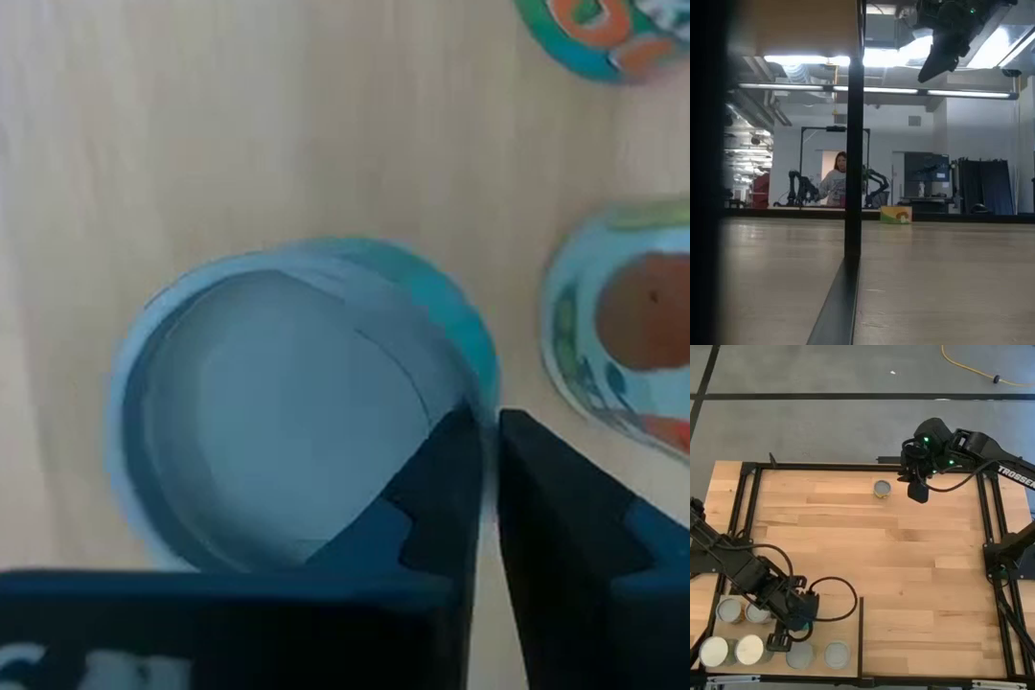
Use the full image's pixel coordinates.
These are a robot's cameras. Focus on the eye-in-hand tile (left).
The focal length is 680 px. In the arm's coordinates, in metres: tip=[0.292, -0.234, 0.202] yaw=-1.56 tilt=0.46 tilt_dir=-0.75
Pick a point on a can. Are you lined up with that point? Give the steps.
Can: pixel (291, 402)
Going straight down, the gripper lands at: (384, 396)
Offset right in the image ~ -0.028 m
Offset up in the image ~ 0.004 m
Image right, in the arm's axes = (cos(yaw), sin(yaw)) = (cos(-1.56), sin(-1.56)) = (0.011, -1.000)
Image up, in the arm's axes = (-sin(yaw), cos(yaw)) = (1.000, 0.011)
Move = offset right * image right + offset up * image up = -0.028 * (0.011, -1.000) + 0.004 * (1.000, 0.011) = (0.004, 0.028) m
New position = tip + move = (0.292, -0.234) + (0.004, 0.028) = (0.296, -0.206) m
Distance to move = sqrt(0.004**2 + 0.028**2) = 0.028 m
Lined up (within 0.02 m)? 0.028 >= 0.02, so no
